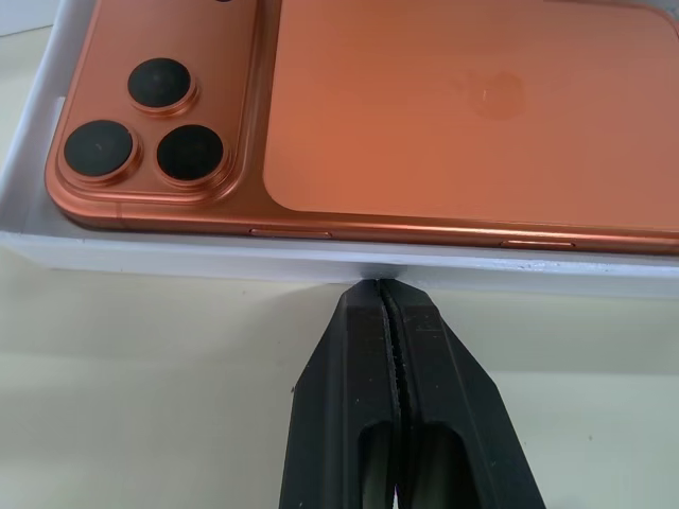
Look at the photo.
Locate the shallow white cardboard tray and estimate the distance from the camera (cm). -> (x=191, y=259), 9.1 cm
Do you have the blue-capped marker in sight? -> no
